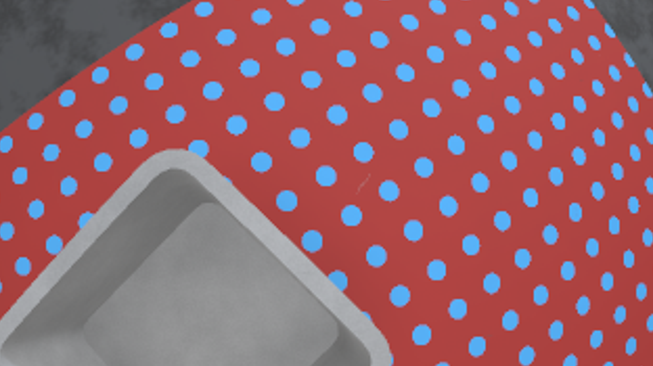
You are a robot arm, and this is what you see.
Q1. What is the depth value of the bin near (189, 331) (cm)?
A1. Close to 19.0 cm.

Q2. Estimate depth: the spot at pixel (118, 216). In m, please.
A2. Roughly 0.127 m from the viewpoint.

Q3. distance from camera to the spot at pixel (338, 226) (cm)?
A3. Roughly 21.0 cm.

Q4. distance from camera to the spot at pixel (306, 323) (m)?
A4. The camera is 0.197 m from the spot at pixel (306, 323).

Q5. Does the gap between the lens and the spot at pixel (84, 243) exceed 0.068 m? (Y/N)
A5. Y

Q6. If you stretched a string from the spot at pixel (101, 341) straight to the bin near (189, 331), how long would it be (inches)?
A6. They're about 1.7 in apart.

